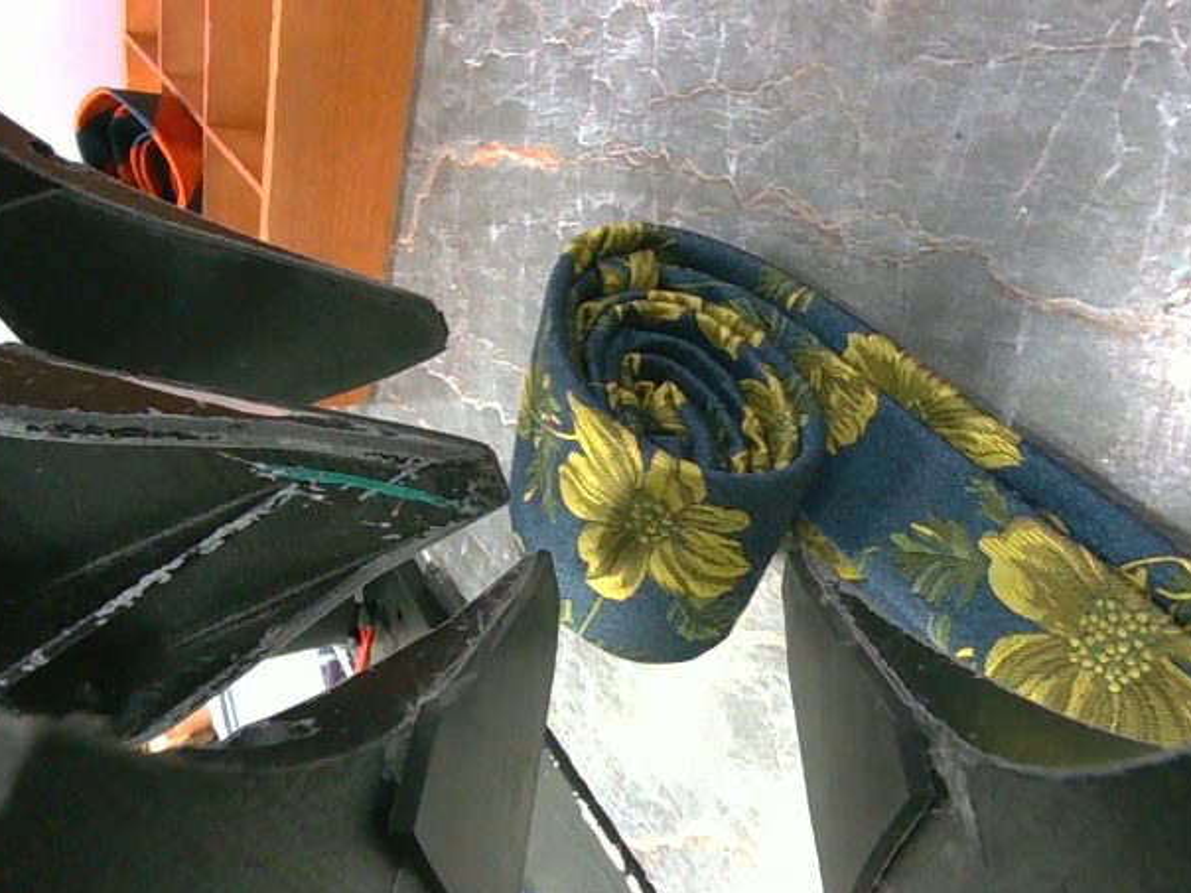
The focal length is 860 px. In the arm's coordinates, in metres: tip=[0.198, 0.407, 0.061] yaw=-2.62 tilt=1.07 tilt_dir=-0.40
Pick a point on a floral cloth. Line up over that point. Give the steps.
Floral cloth: at (736, 424)
Spot straight below the gripper: (668, 571)
Error right in the image ≈ -0.003 m
Error up in the image ≈ 0.025 m
Image right, in the arm's axes = (cos(yaw), sin(yaw)) = (cos(-2.62), sin(-2.62)) = (-0.867, -0.498)
Image up, in the arm's axes = (-sin(yaw), cos(yaw)) = (0.498, -0.867)
Move = error right * image right + error up * image up = -0.003 * (-0.867, -0.498) + 0.025 * (0.498, -0.867) = (0.015, -0.020) m
New position = tip + move = (0.198, 0.407) + (0.015, -0.020) = (0.213, 0.387) m
Length of the move = sqrt(0.015^2 + (-0.020)^2) = 0.025 m
Lined up already (within 0.02 m)? 0.025 >= 0.02, so no
